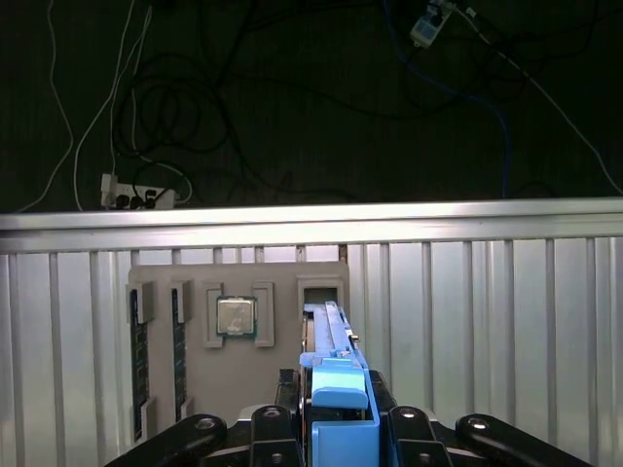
The width across the CPU near (x=236, y=315) works out to 3.6cm.
The CPU near (x=236, y=315) has a depth from the camera of 34.6cm.
Out of the tray near (x=283, y=282) and the disk near (x=330, y=336), the one further from the camera is the tray.
The segment joining the tray near (x=283, y=282) and the CPU near (x=236, y=315) has a length of 5.2cm.
